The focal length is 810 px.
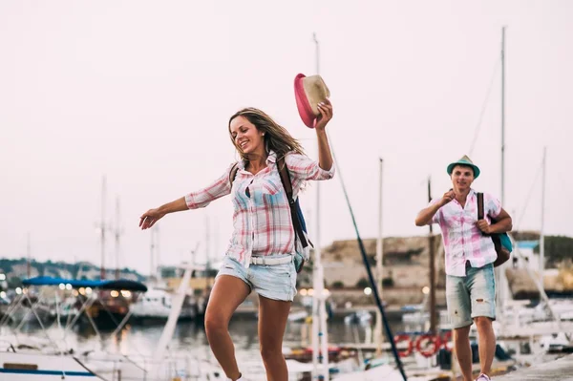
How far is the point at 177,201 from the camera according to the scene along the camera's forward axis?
5.34 meters

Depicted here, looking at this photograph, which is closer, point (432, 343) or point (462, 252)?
point (462, 252)

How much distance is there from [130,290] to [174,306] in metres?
2.54

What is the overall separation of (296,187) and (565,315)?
1545 inches

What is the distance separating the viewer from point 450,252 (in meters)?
6.56

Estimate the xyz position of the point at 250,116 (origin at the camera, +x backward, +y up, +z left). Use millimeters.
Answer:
(-4988, 459, 221)

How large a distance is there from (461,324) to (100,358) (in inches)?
646

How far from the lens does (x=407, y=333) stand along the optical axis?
37125 mm

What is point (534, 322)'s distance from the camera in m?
36.2

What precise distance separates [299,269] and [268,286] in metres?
0.33

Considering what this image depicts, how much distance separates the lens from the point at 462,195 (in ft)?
21.4

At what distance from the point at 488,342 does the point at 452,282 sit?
55cm

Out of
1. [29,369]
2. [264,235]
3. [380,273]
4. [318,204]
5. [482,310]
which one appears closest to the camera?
[264,235]

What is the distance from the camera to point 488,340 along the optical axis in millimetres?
6359

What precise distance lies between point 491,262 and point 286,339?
7008 cm

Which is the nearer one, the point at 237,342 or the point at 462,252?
the point at 462,252

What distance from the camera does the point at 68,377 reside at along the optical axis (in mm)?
19047

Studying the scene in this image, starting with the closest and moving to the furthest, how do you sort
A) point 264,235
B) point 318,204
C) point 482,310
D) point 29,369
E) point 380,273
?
point 264,235 → point 482,310 → point 29,369 → point 318,204 → point 380,273

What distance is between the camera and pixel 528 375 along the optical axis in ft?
24.1

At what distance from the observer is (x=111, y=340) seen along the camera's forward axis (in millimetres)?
76875

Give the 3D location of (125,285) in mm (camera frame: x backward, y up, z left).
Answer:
(-21422, -2504, 4262)

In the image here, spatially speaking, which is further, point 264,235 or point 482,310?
point 482,310

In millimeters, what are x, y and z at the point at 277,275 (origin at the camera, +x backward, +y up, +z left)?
(-4742, -498, 53)
